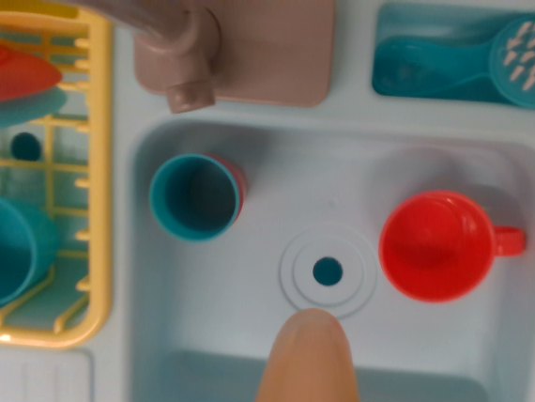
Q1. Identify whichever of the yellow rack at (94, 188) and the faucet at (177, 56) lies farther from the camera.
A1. the yellow rack

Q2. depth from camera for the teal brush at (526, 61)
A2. 25.0 cm

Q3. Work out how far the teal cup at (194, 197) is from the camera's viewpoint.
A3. 32.1 cm

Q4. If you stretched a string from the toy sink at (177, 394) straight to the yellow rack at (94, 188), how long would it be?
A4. 13.6 cm

